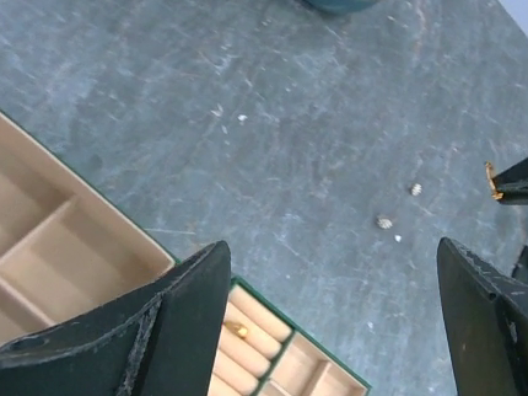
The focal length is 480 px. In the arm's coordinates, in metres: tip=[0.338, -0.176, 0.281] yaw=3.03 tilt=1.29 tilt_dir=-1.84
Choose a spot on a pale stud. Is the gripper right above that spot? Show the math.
Pale stud: pixel (415, 188)
Going straight down, the gripper lands at: (172, 323)
Error right in the image ≈ 0.250 m
Error up in the image ≈ 0.159 m
Image right, in the arm's axes = (cos(yaw), sin(yaw)) = (cos(3.03), sin(3.03)) = (-0.994, 0.111)
Image up, in the arm's axes = (-sin(yaw), cos(yaw)) = (-0.111, -0.994)
Move = error right × image right + error up × image up = 0.250 × (-0.994, 0.111) + 0.159 × (-0.111, -0.994) = (-0.266, -0.130) m
New position = tip + move = (0.338, -0.176) + (-0.266, -0.130) = (0.072, -0.306) m
Distance to move = √((-0.266)² + (-0.130)²) = 0.296 m
Lined up (within 0.02 m)? 0.296 ≥ 0.02, so no
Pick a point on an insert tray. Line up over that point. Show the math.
Insert tray: pixel (353, 385)
Going straight down, the gripper lands at: (172, 323)
Error right in the image ≈ 0.159 m
Error up in the image ≈ -0.047 m
Image right, in the arm's axes = (cos(yaw), sin(yaw)) = (cos(3.03), sin(3.03)) = (-0.994, 0.111)
Image up, in the arm's axes = (-sin(yaw), cos(yaw)) = (-0.111, -0.994)
Move = error right × image right + error up × image up = 0.159 × (-0.994, 0.111) + (-0.047) × (-0.111, -0.994) = (-0.153, 0.064) m
New position = tip + move = (0.338, -0.176) + (-0.153, 0.064) = (0.185, -0.112) m
Distance to move = √((-0.153)² + 0.064²) = 0.166 m
Already lined up (within 0.02 m)? 0.166 ≥ 0.02, so no
